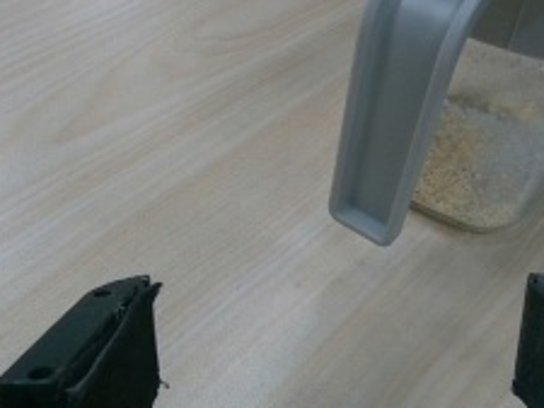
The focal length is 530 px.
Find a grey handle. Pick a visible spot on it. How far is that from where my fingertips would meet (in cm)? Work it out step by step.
Where the fingertips would meet: at (342, 303), depth ≈ 11.4 cm
Grey handle: at (424, 10), depth ≈ 10.9 cm
Ahead = object depth − fingertip depth = 10.9 − 11.4 = -0.5 cm
Right of the fingertips ≈ 1.7 cm
Down from the fingertips ≈ -6.1 cm
Straight-line distance = √(ahead² + right² + down²) = √((-0.5)² + 1.7² + (-6.1)²) = 6.4 cm
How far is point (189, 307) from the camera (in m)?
0.163
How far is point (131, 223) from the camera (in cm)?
18.1
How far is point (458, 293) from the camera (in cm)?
17.0
